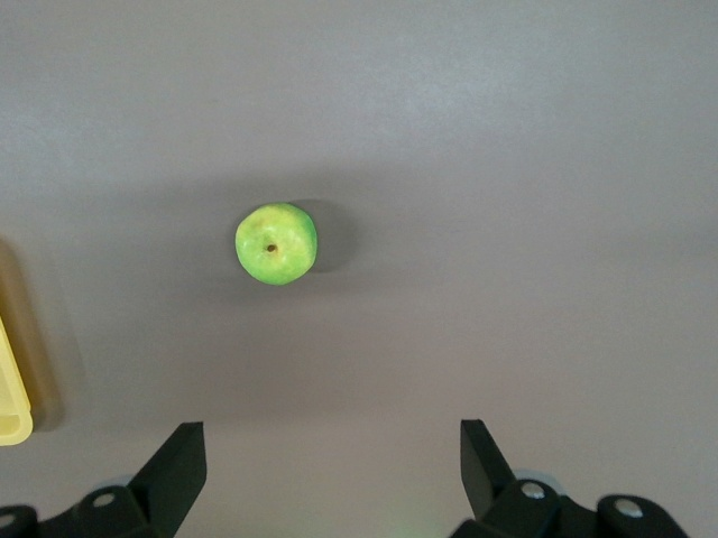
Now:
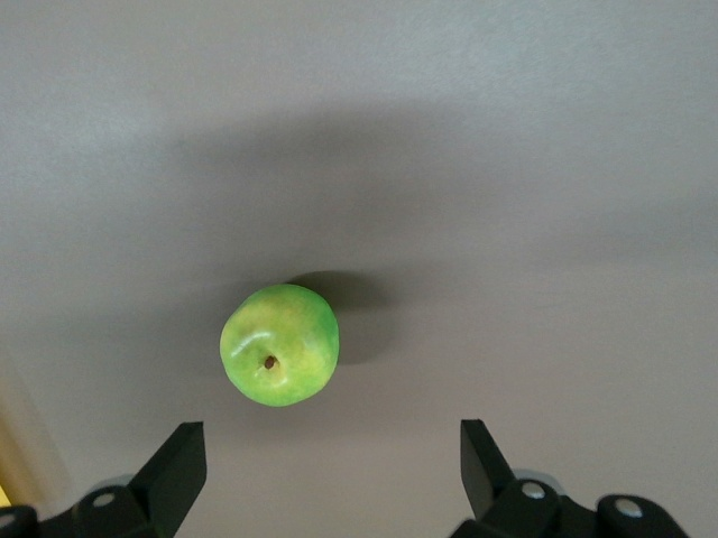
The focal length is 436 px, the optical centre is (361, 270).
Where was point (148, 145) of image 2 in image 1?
[191, 98]
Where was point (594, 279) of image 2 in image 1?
[491, 210]
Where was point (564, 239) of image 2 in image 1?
[472, 181]
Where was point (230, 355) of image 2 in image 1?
[243, 244]
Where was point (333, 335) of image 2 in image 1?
[314, 236]
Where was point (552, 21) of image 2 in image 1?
[462, 38]
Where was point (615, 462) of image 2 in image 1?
[509, 353]
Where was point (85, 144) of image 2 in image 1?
[144, 94]
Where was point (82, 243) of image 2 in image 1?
[129, 168]
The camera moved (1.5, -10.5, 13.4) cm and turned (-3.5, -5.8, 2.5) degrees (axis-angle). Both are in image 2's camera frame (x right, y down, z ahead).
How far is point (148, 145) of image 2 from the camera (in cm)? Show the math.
Same point in image 1: (191, 98)
Lens distortion: small
Corrected for the turn = (191, 98) rotated by (3.5, 5.8, -2.5) degrees = (229, 80)
Shift in x = 229 - 148 = 81 px
Pixels from centre = 229 - 361 = -132 px
Depth = (focal length * move right - pixels from centre * move ahead) / shift = (436 * 1.5 - (-132) * 13.4) / 81 = (654 - (-1768.8)) / 81 = 2422.8 / 81 = 29.9 cm
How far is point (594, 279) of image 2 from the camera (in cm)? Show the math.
Same point in image 1: (491, 210)
Lens distortion: small
Corrected for the turn = (491, 210) rotated by (3.5, 5.8, -2.5) degrees = (539, 173)
Shift in y = 173 - 279 = -106 px
Pixels from centre = 173 - 270 = -97 px
Depth = (focal length * move down - pixels from centre * move ahead) / shift = (436 * (-10.5) - (-97) * 13.4) / (-106) = (-4578 - (-1299.8)) / (-106) = -3278.2 / (-106) = 30.9 cm
